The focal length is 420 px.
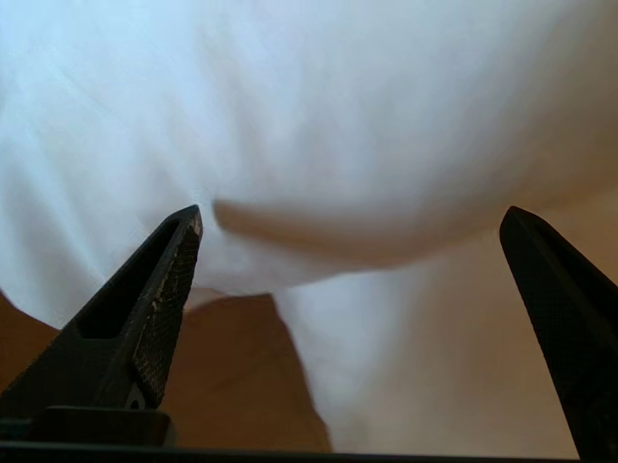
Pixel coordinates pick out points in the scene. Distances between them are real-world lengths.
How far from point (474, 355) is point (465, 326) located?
0.012 meters

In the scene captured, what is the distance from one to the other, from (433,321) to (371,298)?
2.6cm

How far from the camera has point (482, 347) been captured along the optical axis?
16.0 centimetres

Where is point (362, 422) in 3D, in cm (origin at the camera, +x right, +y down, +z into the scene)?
(2.4, 8.5, 18.3)

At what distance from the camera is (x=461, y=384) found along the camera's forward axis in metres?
0.164

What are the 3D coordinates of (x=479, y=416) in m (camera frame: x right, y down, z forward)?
(0.068, 0.073, 0.162)

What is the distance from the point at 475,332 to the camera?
0.160m

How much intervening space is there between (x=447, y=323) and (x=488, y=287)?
21 mm

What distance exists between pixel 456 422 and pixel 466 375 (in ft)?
0.068

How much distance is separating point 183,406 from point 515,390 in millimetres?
685

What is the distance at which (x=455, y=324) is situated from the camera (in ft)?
0.534

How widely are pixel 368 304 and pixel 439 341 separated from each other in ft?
0.104

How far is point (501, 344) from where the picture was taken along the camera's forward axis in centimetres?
15.7

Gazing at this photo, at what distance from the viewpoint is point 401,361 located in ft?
0.565

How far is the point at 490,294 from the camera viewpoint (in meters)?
0.158

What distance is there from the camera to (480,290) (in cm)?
15.9

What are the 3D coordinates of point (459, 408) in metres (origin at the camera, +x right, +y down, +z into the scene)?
(0.061, 0.071, 0.165)

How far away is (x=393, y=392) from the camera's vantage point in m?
0.176
